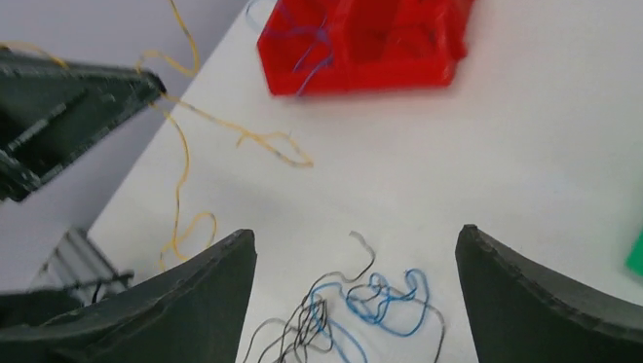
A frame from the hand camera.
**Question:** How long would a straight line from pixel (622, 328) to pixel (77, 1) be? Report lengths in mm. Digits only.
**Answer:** 765

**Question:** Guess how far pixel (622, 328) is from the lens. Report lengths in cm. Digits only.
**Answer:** 5.7

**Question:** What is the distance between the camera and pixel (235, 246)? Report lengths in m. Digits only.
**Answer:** 0.126

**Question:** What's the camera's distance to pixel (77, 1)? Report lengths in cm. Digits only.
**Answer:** 64.5

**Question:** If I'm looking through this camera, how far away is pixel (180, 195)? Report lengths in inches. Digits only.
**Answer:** 23.9

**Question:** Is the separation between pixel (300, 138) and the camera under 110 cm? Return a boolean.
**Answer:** True

